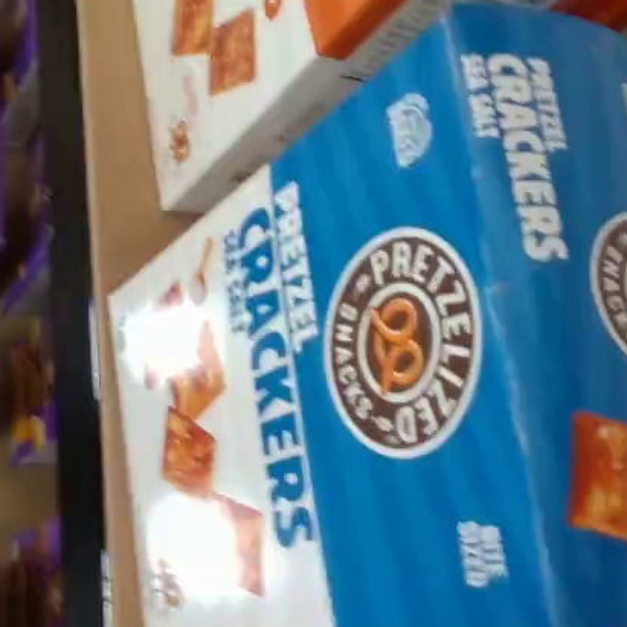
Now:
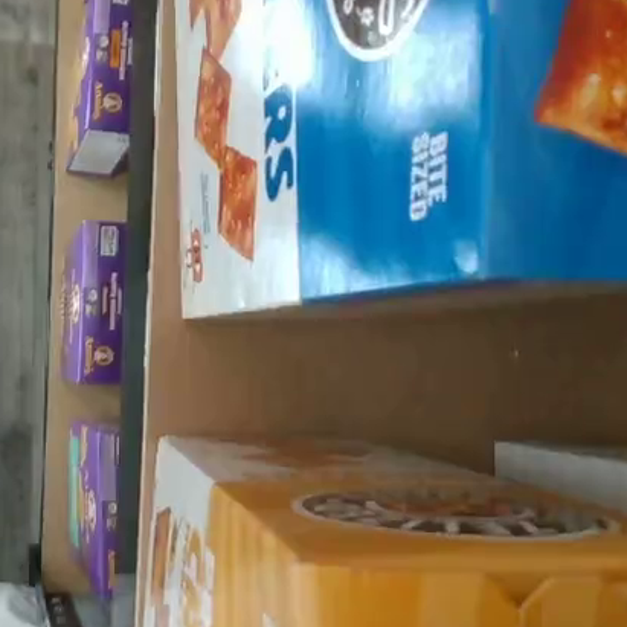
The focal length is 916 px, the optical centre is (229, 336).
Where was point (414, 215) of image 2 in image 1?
[471, 582]
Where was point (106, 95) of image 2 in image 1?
out of view
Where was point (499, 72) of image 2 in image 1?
[538, 492]
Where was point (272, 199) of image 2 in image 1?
[285, 546]
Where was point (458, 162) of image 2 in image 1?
[514, 551]
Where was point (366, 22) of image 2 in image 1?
[385, 428]
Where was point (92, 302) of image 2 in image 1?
out of view
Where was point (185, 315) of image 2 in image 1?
out of view
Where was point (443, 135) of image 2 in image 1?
[493, 527]
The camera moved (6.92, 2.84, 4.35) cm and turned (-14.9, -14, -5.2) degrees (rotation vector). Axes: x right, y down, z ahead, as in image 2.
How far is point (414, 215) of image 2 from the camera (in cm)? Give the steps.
Same point in image 1: (471, 582)
Lens distortion: small
Without the rotation = (471, 582) rotated by (14.9, 14, 5.2) degrees = (703, 381)
Parallax in x = 703 - 414 = 289 px
Pixels from centre = 703 - 229 = 474 px
Depth = (focal length * move right - pixels from centre * move ahead) / parallax = (916 * 6.92 - 474 * 4.35) / 289 = (6338.72 - 2061.9) / 289 = 4276.82 / 289 = 14.8 cm
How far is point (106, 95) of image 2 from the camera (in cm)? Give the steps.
Same point in image 1: out of view, so can't triangulate
Depth by eye ≈ 78.2 cm
